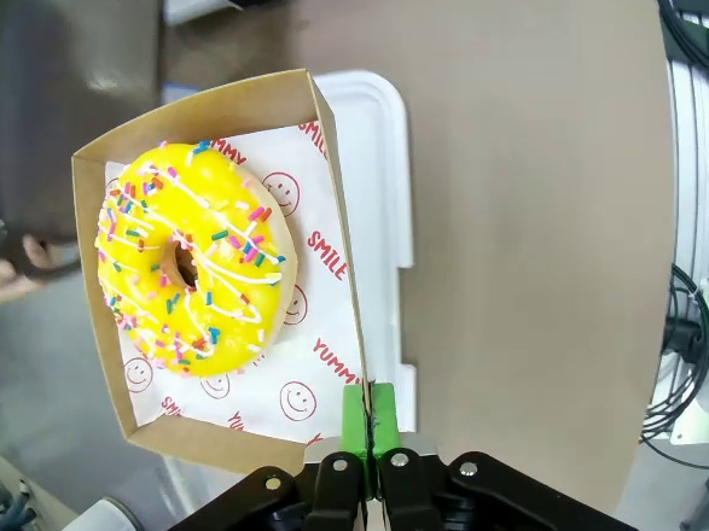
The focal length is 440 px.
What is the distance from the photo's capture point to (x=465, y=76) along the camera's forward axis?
0.365 metres

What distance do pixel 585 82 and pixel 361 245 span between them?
0.867 ft

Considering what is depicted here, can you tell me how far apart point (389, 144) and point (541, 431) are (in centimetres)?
32.8

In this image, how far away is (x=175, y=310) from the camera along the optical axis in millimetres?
166

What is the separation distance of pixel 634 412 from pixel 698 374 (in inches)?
6.59

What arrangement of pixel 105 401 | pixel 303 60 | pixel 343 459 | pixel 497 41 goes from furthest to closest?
pixel 105 401, pixel 303 60, pixel 497 41, pixel 343 459

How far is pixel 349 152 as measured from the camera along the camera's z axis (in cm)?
41.0

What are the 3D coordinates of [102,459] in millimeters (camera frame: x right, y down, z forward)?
(-1588, 1205, 2235)

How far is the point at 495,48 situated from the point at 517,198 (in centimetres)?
14.0

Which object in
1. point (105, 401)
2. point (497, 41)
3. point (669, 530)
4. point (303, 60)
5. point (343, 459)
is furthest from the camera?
point (105, 401)

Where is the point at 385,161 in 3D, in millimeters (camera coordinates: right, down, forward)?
(29, -97, 399)

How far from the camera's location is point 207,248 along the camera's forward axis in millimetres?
150

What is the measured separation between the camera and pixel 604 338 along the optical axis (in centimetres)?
37.1

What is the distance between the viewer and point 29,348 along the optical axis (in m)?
2.297

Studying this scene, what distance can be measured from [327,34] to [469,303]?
0.987 feet

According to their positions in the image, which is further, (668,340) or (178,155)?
(668,340)

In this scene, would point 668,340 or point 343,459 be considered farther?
point 668,340

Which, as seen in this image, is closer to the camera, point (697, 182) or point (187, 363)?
point (187, 363)

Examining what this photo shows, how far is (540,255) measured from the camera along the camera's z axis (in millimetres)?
377

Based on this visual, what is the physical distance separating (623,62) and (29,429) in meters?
3.882

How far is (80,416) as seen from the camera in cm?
221.7

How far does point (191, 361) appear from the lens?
170mm

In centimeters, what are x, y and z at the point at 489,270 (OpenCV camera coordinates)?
(12.6, 0.5, 39.6)
